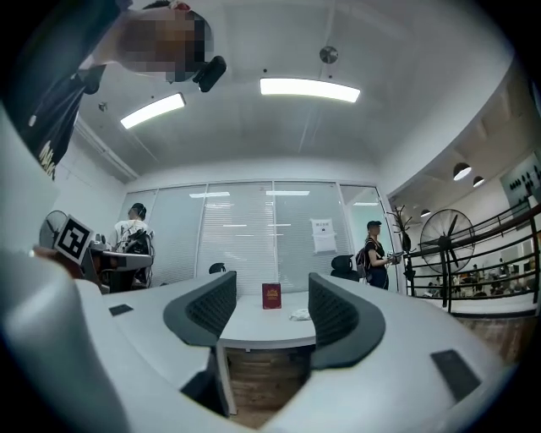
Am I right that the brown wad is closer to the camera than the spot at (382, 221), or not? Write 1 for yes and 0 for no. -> Not found
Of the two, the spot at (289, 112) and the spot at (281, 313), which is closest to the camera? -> spot at (281, 313)
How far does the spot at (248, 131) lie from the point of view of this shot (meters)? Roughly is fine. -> 2.4
